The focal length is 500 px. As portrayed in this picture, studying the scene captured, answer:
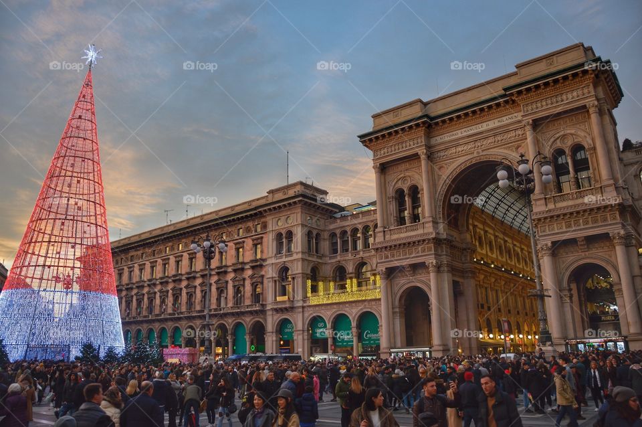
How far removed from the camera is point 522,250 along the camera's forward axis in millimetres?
61750

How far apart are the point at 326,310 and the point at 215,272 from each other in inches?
668

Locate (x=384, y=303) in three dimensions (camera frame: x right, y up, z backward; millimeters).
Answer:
(4728, -6659, -36875)

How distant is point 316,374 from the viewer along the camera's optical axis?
72.9ft

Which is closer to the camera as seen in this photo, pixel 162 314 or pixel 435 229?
pixel 435 229

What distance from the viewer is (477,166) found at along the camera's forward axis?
118 feet

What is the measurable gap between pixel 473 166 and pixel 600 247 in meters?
10.2

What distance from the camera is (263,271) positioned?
5203 cm

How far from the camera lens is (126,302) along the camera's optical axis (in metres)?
69.4

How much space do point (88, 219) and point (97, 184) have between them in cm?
247

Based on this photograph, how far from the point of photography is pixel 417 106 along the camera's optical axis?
125 ft

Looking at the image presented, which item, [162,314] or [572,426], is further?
[162,314]

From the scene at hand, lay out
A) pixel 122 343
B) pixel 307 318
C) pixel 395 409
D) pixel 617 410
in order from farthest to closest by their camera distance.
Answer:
1. pixel 307 318
2. pixel 122 343
3. pixel 395 409
4. pixel 617 410

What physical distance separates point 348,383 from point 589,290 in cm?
2866

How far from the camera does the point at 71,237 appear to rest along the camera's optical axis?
33.0m

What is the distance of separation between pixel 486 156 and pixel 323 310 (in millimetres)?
20729

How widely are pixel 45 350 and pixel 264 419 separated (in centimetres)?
3015

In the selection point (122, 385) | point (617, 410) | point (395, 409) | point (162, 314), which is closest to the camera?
point (617, 410)

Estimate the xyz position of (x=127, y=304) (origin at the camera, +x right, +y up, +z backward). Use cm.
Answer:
(-2694, -1270, -6931)

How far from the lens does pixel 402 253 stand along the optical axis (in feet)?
120

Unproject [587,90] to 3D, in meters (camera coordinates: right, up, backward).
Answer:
(15.90, 7.36, -29.72)

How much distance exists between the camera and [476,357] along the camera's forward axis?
87.5 feet

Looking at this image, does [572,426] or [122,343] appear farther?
[122,343]
